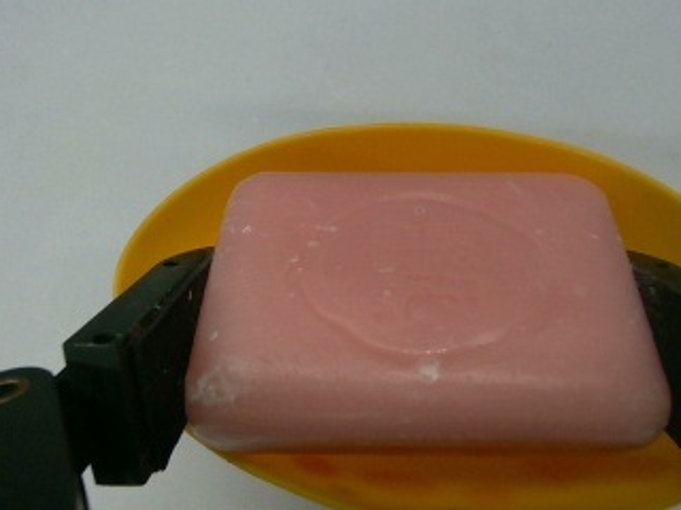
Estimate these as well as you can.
What's the camera's distance to the surface at (171, 290) in cm? Roughly is fine. Don't use digits.
Eight centimetres.
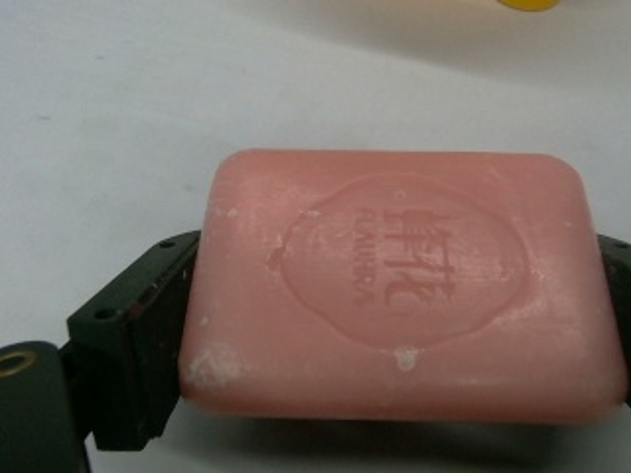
What's the camera's distance to the surface at (286, 337) in cm? Roughly is fine. Don't use digits.
Seven centimetres.
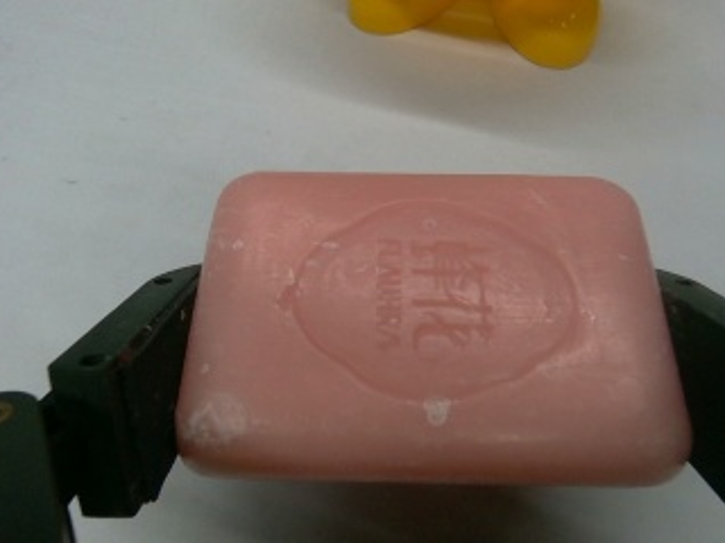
What's the camera's distance to the surface at (572, 345) in cm? Roughly is fine. Don't use digits.
Seven centimetres.
